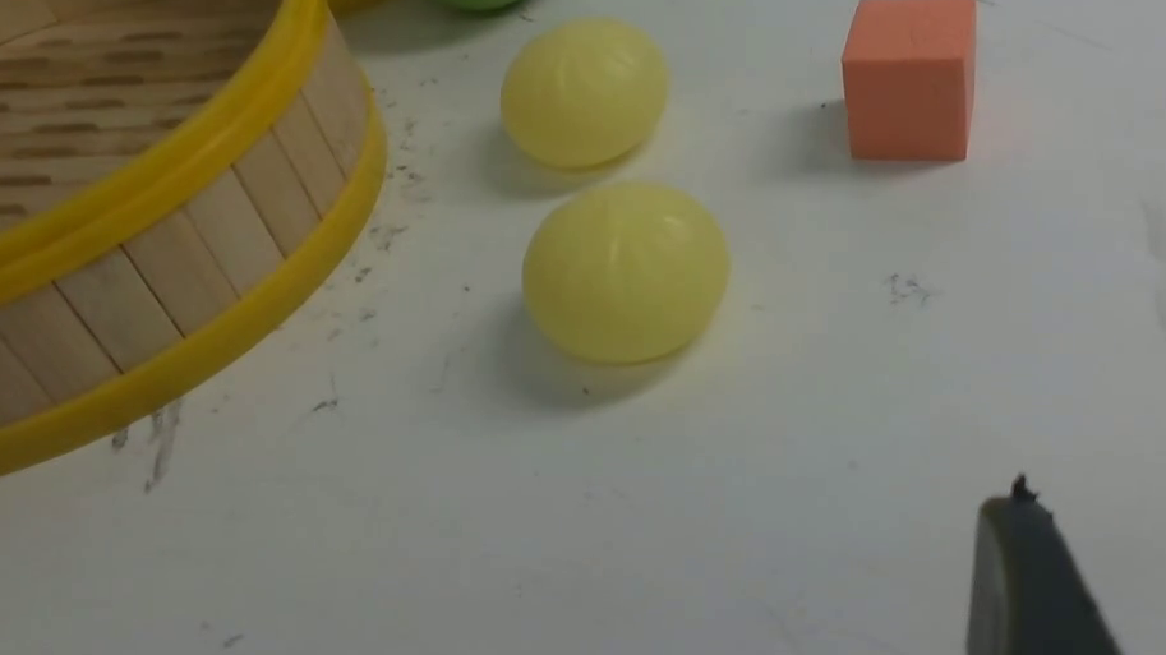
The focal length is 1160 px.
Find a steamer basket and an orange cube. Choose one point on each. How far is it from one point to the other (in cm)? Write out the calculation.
Steamer basket: pixel (116, 139), depth ≈ 38.2 cm
Orange cube: pixel (911, 44), depth ≈ 32.0 cm
Gap across the image ≈ 25.0 cm
Depth gap = 38.2 − 32.0 = 6.2 cm
Straight-line distance = √(gap across the image² + depth gap²) = √(25.0² + 6.2²) = 25.8 cm
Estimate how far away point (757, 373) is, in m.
0.29
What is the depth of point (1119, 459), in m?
0.26
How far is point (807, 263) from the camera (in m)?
0.32
